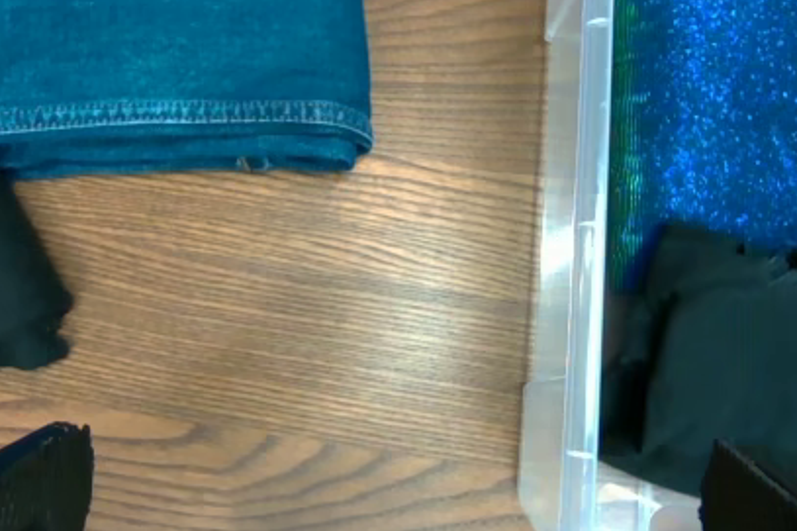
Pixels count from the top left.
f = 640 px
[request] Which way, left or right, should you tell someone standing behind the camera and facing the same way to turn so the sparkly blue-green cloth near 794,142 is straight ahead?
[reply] Right.
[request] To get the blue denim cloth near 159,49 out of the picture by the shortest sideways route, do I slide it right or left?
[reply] Left.
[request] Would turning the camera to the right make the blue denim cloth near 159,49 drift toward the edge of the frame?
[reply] Yes.
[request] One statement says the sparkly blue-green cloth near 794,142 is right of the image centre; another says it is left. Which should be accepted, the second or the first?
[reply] The first.
